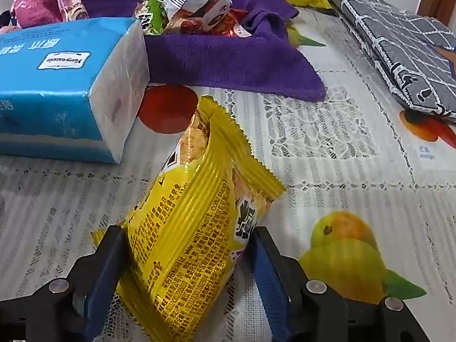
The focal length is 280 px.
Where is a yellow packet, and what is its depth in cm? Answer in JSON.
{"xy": [195, 219], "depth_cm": 8.3}
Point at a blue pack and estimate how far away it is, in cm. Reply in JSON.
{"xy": [60, 91], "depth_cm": 11.2}
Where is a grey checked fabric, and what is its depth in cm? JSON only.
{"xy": [400, 65], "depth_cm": 17.6}
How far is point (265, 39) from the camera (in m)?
0.174
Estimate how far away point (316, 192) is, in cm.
13.8
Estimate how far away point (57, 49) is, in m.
0.131
